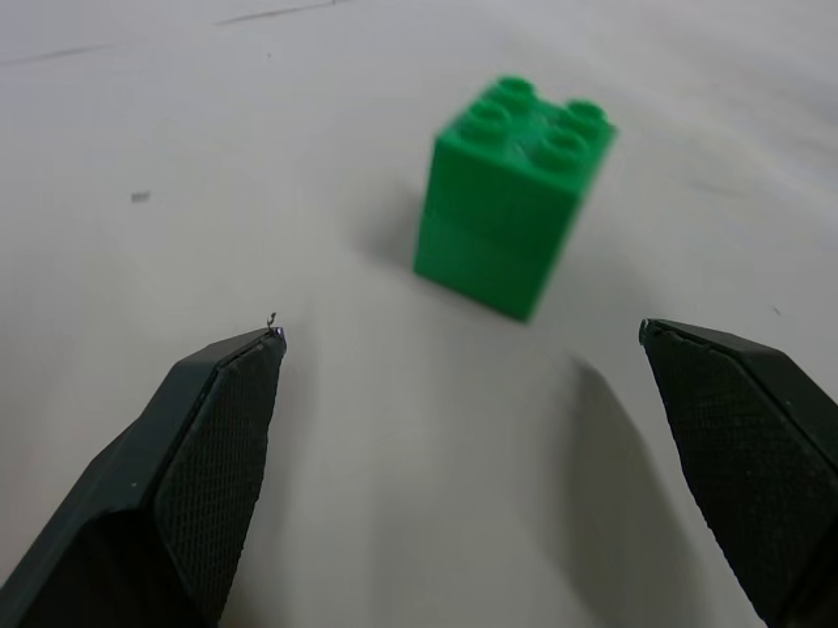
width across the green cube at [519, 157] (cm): 3.3
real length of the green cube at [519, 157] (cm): 5.0
